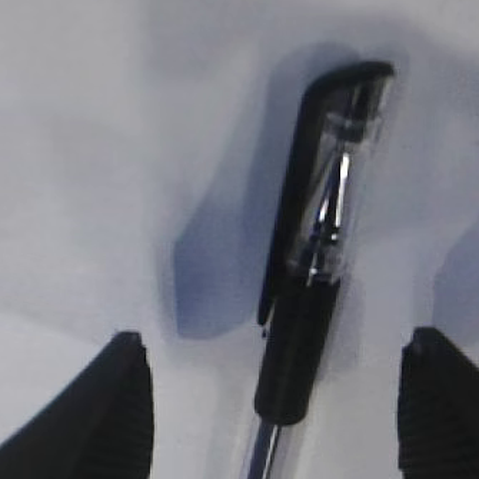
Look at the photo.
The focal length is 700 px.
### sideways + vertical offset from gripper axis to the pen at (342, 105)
1.1 centimeters right, then 4.2 centimeters up

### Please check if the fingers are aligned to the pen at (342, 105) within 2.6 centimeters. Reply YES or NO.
NO

